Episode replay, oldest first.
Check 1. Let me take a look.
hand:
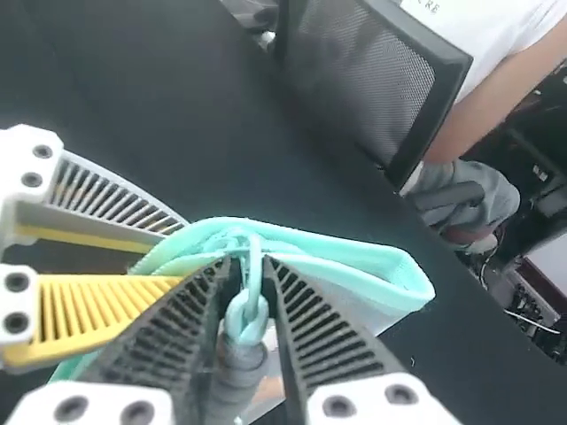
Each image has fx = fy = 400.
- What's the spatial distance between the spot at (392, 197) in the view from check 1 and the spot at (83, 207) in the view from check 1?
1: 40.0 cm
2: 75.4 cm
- 1
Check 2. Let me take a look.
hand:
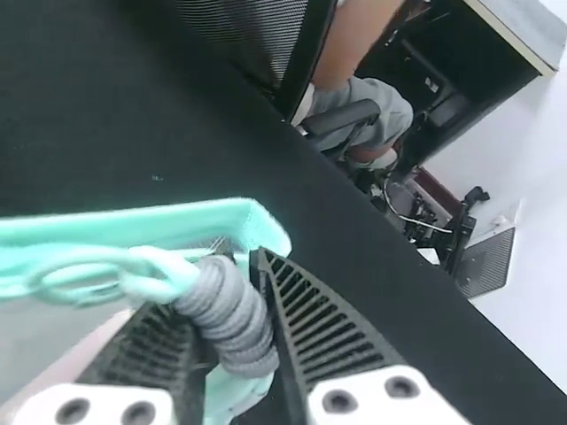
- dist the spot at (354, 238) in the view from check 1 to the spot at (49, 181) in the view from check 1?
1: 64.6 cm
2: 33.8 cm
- 2
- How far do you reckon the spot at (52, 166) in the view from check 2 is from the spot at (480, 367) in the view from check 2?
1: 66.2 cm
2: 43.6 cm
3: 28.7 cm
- 2
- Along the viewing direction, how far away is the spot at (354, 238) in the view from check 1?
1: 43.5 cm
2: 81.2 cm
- 1
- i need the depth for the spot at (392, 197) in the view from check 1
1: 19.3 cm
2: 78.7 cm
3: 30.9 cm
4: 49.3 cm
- 4
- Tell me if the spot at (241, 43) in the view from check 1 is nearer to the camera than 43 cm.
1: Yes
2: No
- 2
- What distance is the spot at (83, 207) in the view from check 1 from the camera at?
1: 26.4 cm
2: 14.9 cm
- 2
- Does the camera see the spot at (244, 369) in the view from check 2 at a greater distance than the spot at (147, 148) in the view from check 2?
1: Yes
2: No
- 2
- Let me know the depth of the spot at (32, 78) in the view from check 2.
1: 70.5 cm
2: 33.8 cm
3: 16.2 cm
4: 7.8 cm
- 2
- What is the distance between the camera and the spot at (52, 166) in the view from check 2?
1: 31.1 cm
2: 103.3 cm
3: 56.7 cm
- 1
